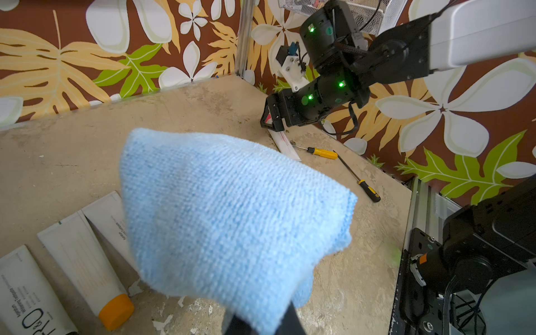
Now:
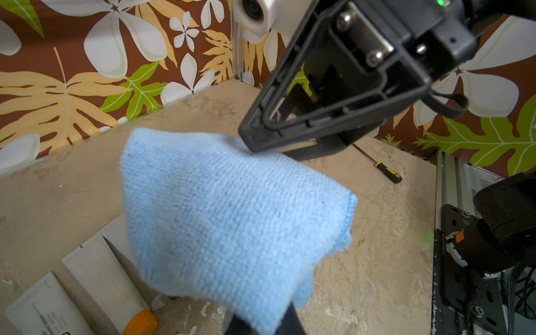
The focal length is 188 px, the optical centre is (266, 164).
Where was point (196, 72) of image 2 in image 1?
[199, 61]
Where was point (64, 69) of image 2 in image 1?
[60, 34]
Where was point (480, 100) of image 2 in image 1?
[457, 139]
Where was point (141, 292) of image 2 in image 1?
[120, 277]
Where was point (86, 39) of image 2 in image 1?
[89, 8]
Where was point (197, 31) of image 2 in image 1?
[205, 21]
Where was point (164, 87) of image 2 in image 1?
[163, 71]
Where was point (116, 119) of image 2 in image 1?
[109, 95]
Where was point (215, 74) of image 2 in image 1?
[217, 66]
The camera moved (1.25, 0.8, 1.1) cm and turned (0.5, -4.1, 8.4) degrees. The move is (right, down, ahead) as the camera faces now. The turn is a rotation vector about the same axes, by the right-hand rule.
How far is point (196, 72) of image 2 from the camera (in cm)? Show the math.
Match in image 1: (199, 61)
Lens distortion: small, but non-square pixels can throw off triangulation
Depth ~ 65.1 cm
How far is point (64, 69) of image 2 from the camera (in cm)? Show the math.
Match in image 1: (60, 34)
Lens distortion: small, but non-square pixels can throw off triangulation
Depth ~ 38.8 cm
